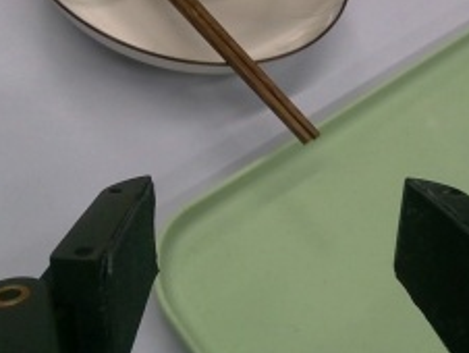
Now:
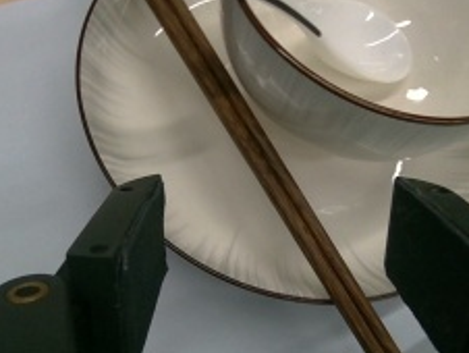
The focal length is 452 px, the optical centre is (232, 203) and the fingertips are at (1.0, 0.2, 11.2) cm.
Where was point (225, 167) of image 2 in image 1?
[143, 9]
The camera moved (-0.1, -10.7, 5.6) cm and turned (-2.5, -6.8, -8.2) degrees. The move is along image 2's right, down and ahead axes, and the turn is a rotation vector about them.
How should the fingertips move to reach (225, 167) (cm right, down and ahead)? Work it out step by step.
In image 1: (143, 9)
Lens distortion: small
Without the rotation = (143, 9) rotated by (2.5, 6.8, 8.2) degrees = (226, -19)
Parallax in y = -19 - 167 = -186 px
Pixels from centre = -19 - 203 = -222 px
Depth = (focal length * move down - pixels from centre * move ahead) / parallax = (452 * (-10.7) - (-222) * 5.6) / (-186) = (-4836.4 - (-1243.2)) / (-186) = -3593.2 / (-186) = 19.3 cm
Right of the camera = (x - centre x) * depth / focal length = (225 - 232) * 19.3 / 452 = -0.3 cm
Down from the camera = (y - centre y) * depth / focal length = (167 - 203) * 19.3 / 452 = -1.5 cm
Offset = (right, down, depth) - fingertips = (-0.3, -1.5, 19.3) - (1.0, 0.2, 11.2) = (-1.3, -1.7, 8.1) cm
Between the fingers? no
